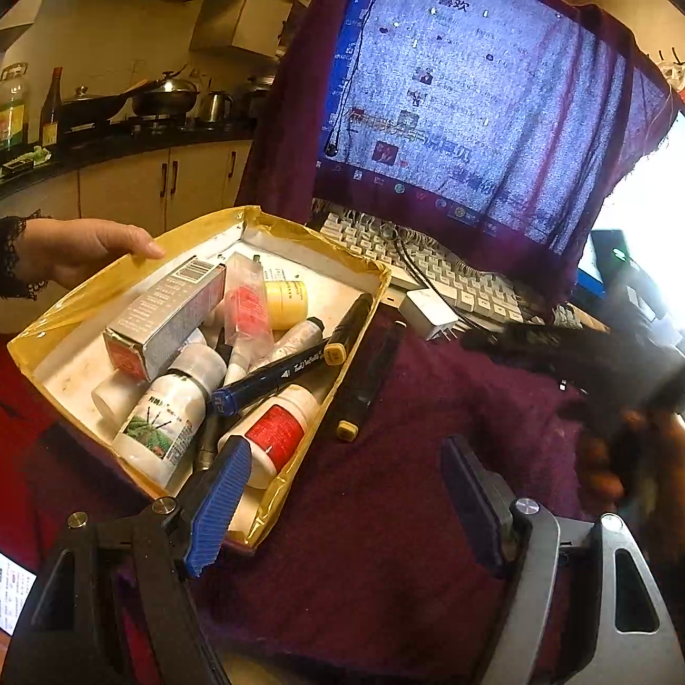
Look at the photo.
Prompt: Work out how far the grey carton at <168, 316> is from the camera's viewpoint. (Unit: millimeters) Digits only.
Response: 146

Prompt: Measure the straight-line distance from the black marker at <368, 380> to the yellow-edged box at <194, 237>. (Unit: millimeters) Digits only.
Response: 210

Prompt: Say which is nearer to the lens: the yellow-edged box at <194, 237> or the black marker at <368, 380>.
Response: black marker

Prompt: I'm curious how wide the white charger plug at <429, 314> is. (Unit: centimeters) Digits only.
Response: 5.2

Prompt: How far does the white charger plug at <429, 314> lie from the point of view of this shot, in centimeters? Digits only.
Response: 30.5

